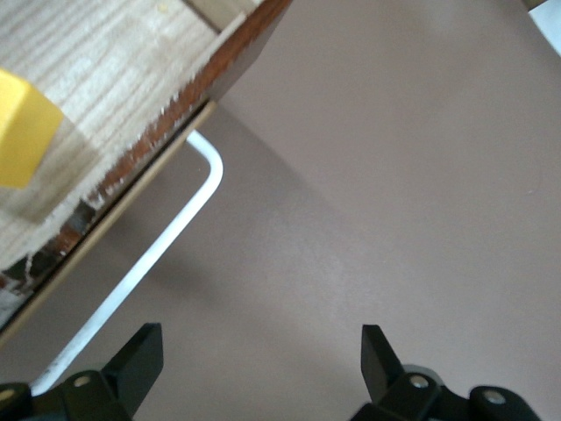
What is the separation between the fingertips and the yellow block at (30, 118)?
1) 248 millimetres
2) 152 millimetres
2
